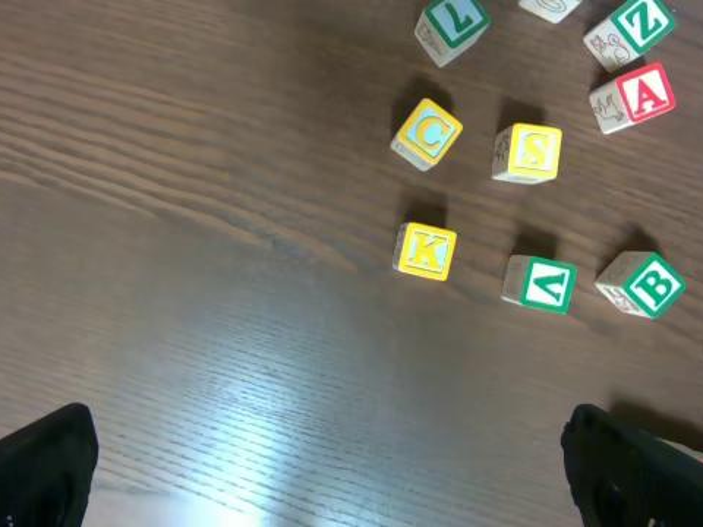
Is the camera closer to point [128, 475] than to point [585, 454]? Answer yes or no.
no
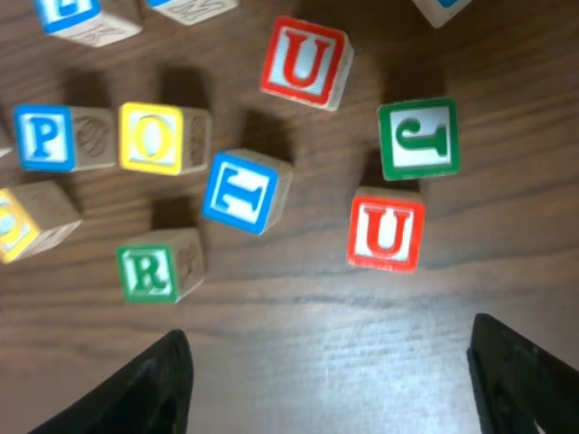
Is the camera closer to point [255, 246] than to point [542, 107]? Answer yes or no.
no
